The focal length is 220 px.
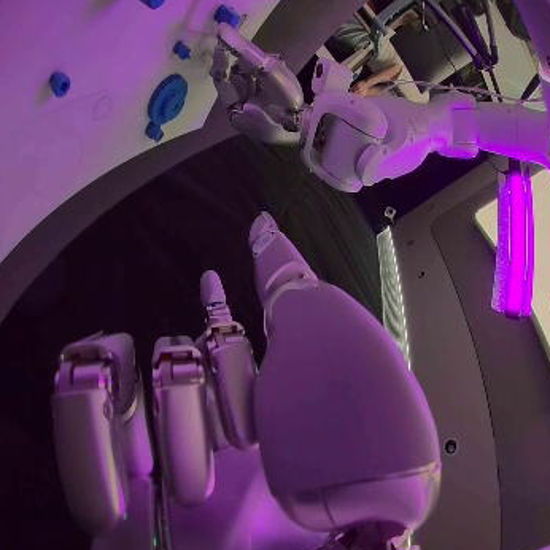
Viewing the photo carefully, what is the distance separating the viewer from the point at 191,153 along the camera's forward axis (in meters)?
0.480

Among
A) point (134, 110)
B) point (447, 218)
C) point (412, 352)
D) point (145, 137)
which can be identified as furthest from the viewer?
point (447, 218)

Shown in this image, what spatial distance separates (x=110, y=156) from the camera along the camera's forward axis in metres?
0.214

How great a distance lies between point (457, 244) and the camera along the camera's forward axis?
1.773m

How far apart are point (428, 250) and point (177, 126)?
101.55 inches

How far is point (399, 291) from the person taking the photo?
207.3cm

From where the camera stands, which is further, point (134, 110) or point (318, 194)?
point (318, 194)

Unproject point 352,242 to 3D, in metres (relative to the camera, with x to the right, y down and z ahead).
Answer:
(0.732, -0.261, 1.987)

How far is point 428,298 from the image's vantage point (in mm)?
1722

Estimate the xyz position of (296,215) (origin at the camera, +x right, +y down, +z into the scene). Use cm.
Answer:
(12.9, -28.9, 128.6)

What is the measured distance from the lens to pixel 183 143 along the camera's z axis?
422 millimetres

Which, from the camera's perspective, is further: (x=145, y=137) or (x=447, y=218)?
(x=447, y=218)

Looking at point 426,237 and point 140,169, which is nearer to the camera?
point 140,169

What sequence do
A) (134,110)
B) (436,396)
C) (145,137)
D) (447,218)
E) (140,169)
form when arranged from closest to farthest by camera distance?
(134,110), (145,137), (140,169), (436,396), (447,218)

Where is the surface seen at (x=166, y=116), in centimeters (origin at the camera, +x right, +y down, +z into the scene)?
(-13.9, -17.1, 23.8)

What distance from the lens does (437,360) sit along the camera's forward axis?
1304 mm

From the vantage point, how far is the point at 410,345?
1572mm

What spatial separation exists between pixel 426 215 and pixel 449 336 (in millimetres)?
1640

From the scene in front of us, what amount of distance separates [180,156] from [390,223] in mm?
3207

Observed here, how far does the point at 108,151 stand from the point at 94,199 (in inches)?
3.37

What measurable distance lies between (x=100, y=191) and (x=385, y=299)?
242.5 centimetres

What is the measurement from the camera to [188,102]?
29.2cm

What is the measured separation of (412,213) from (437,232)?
0.717 metres
